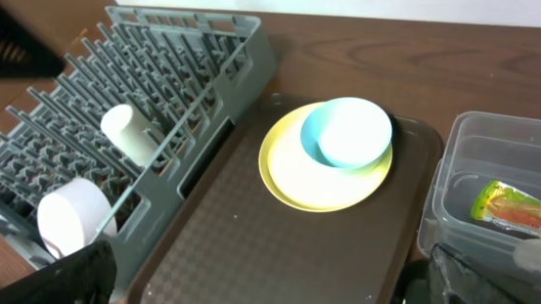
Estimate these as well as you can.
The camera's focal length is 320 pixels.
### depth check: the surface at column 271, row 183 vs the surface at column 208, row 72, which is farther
The surface at column 208, row 72.

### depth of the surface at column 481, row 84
18.3 in.

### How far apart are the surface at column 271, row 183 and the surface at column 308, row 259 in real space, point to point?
4.6 in.

